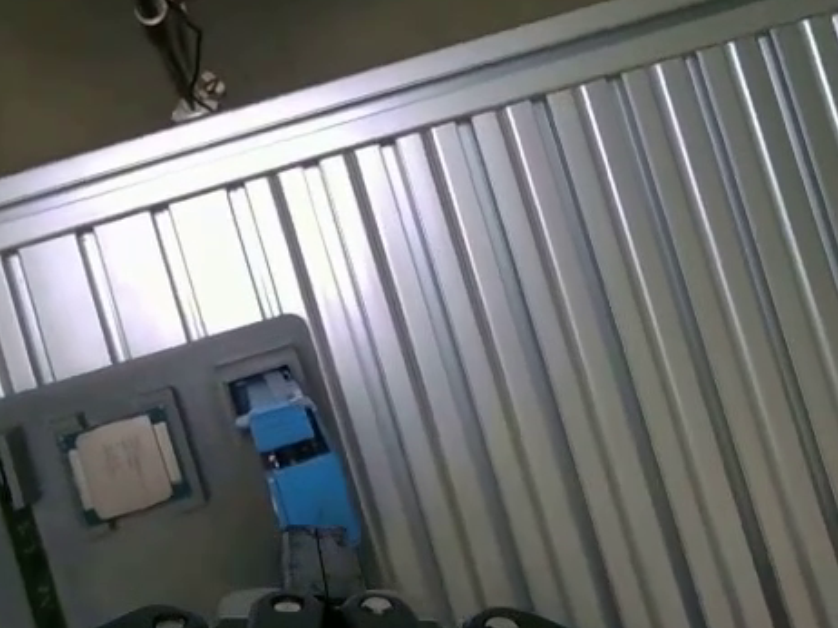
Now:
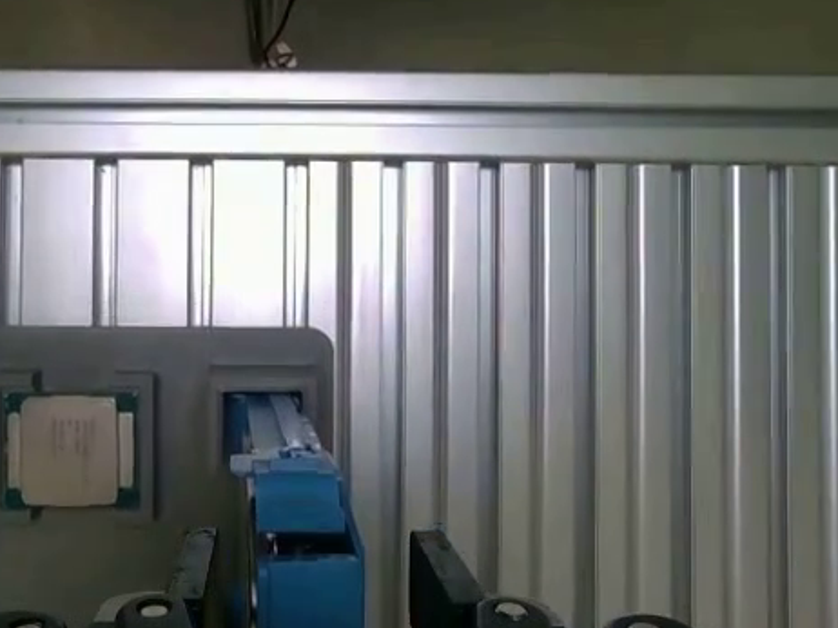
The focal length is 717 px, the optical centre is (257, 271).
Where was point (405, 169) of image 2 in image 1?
[321, 166]
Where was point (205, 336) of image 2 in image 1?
[204, 346]
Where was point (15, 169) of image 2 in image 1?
[14, 259]
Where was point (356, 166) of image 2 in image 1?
[282, 175]
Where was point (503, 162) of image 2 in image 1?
[397, 138]
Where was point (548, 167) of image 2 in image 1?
[435, 131]
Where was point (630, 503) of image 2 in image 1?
[579, 376]
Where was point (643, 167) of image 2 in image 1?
[509, 108]
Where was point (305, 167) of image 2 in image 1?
[243, 188]
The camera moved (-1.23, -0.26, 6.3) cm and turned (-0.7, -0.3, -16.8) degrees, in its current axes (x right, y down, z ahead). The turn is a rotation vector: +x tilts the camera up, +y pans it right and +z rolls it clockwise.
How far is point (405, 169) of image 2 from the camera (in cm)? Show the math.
Same point in image 1: (321, 166)
Lens distortion: small
With the camera's turn undone = (321, 166) rotated by (0.7, 0.3, 16.8) degrees = (354, 181)
Disparity in x = 354 − 405 = -51 px
Pixels from centre = 354 − 257 = 97 px
Depth = (focal length × move right − pixels from centre × move ahead) ÷ disparity = (717 × (-1.23) − 97 × 6.3) ÷ (-51) = (-881.91 − 611.1) ÷ (-51) = -1493.01 ÷ (-51) = 29.3 cm
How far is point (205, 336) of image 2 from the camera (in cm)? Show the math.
Same point in image 1: (204, 346)
Lens distortion: small
With the camera's turn undone = (204, 346) rotated by (0.7, 0.3, 16.8) degrees = (190, 319)
Disparity in y = 319 − 336 = -17 px
Pixels from centre = 319 − 271 = 48 px
Depth = (focal length × move down − pixels from centre × move ahead) ÷ disparity = (717 × (-0.26) − 48 × 6.3) ÷ (-17) = (-186.42 − 302.4) ÷ (-17) = -488.82 ÷ (-17) = 28.8 cm
